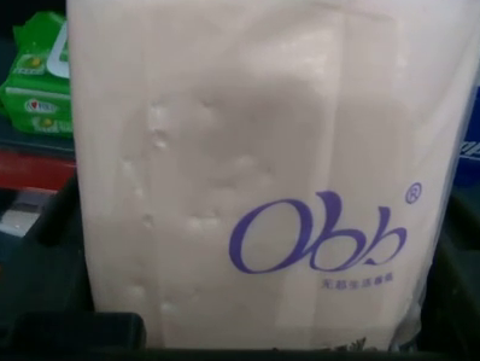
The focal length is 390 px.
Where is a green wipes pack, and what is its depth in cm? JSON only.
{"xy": [34, 91], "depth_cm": 33.6}
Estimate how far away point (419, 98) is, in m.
0.061
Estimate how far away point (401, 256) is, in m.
0.072
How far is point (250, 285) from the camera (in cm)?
7.1
